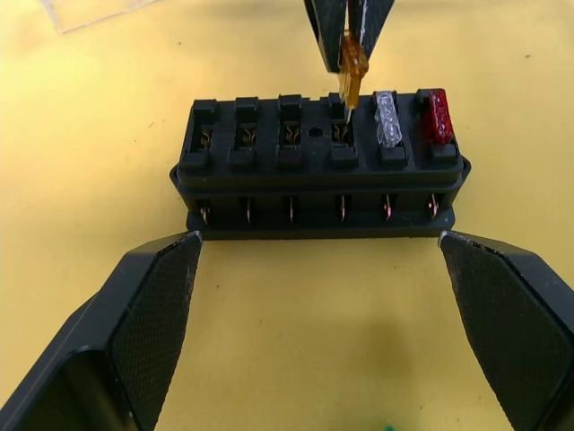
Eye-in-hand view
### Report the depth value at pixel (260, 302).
approx. 11.8cm

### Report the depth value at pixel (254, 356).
approx. 11.0cm

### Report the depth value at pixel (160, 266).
approx. 7.4cm

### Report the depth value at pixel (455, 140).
approx. 10.6cm

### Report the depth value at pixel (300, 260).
approx. 12.5cm

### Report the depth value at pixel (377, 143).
approx. 11.3cm

